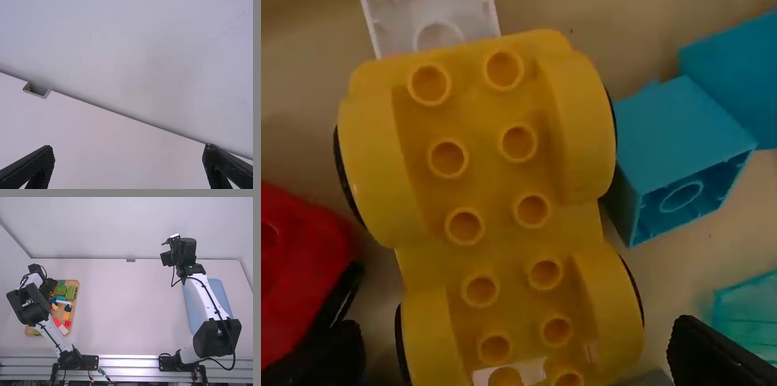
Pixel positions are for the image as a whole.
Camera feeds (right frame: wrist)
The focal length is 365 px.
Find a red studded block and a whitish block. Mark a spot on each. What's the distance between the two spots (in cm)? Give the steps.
Red studded block: pixel (265, 269), depth: about 9.0 cm
Whitish block: pixel (429, 17), depth: about 9.2 cm
Offset in the image plane: about 7.6 cm
Depth offset = 9.2 - 9.0 = 0.2 cm
Total distance = sqrt(offset in the image plane^2 + depth offset^2) = sqrt(7.6^2 + 0.2^2) = 7.6 cm
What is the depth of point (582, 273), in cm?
8.9
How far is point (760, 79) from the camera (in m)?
0.088
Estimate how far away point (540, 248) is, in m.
0.091
